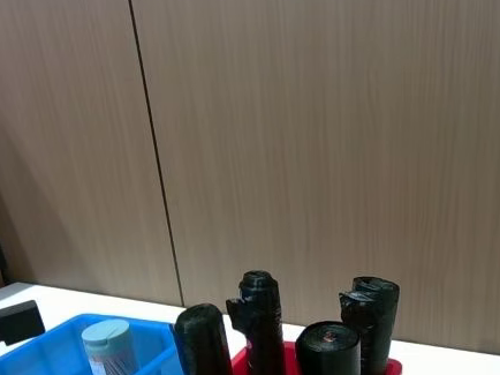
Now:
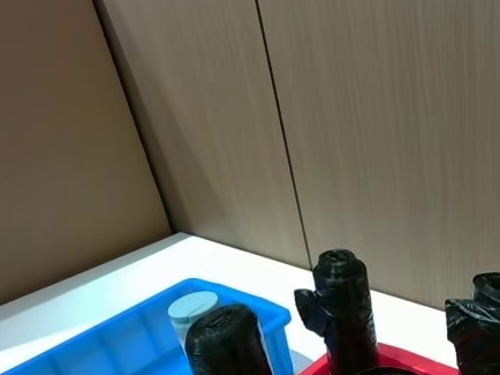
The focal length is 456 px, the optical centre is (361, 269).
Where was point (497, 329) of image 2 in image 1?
[371, 305]
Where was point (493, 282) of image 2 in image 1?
[365, 280]
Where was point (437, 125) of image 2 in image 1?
[302, 188]
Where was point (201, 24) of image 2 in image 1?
[78, 89]
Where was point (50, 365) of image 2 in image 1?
out of view
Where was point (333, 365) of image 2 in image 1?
[253, 354]
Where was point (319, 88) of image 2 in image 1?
[202, 154]
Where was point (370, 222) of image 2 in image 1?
[244, 260]
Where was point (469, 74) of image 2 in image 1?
[325, 156]
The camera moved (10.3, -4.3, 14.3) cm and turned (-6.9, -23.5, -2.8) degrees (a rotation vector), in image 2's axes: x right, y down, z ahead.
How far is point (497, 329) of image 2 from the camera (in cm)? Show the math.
In image 1: (371, 305)
Lens distortion: small
Without the rotation = (371, 305) rotated by (6.9, 23.5, 2.8) degrees = (571, 255)
Disparity in x = 571 - 497 = 74 px
Pixels from centre = 571 - 361 = 210 px
Depth = (focal length * move right - pixels from centre * move ahead) / disparity = (456 * 10.3 - 210 * 14.3) / 74 = (4696.8 - 3003) / 74 = 1693.8 / 74 = 22.9 cm
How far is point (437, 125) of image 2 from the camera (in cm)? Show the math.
In image 1: (302, 188)
Lens distortion: small
Without the rotation = (302, 188) rotated by (6.9, 23.5, 2.8) degrees = (500, 127)
Disparity in x = 500 - 437 = 63 px
Pixels from centre = 500 - 361 = 139 px
Depth = (focal length * move right - pixels from centre * move ahead) / disparity = (456 * 10.3 - 139 * 14.3) / 63 = (4696.8 - 1987.7) / 63 = 2709.1 / 63 = 43.0 cm
